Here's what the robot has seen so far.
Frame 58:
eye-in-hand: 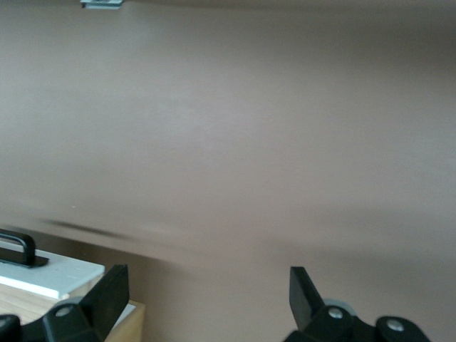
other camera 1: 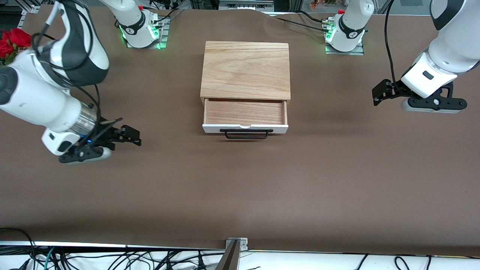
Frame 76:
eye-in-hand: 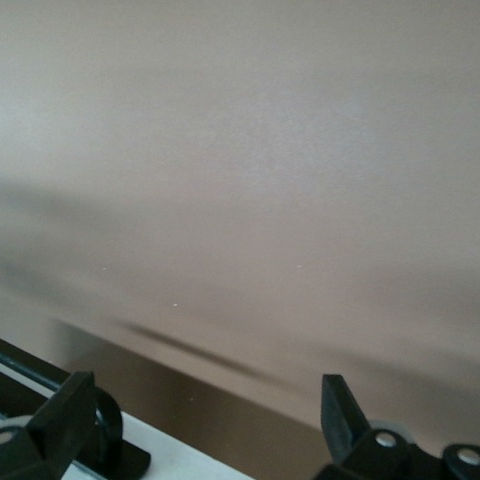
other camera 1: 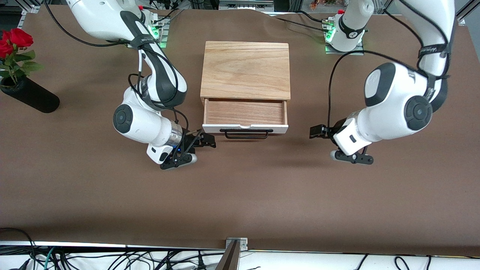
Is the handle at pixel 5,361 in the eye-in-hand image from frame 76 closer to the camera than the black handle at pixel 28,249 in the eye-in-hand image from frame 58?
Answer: Yep.
